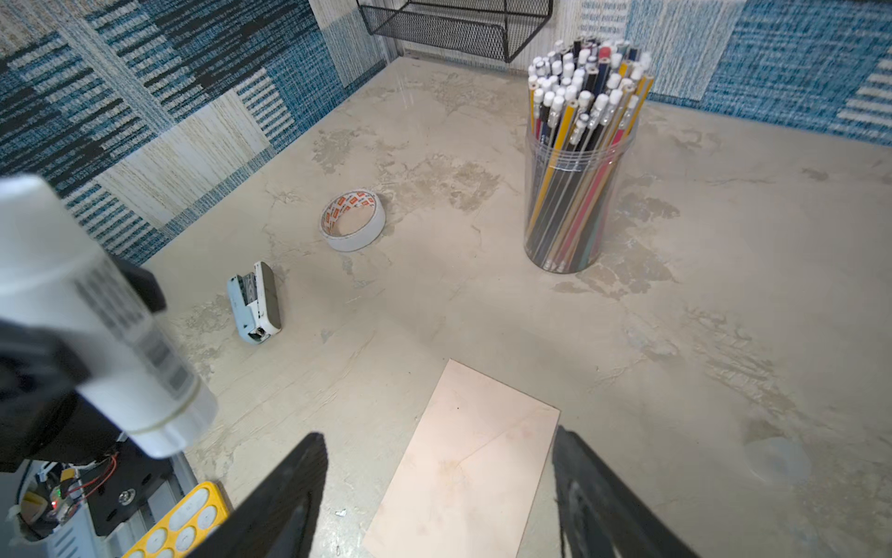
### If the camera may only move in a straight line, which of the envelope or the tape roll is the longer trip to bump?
The tape roll

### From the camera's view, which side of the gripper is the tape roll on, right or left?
Left

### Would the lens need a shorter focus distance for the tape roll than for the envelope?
No

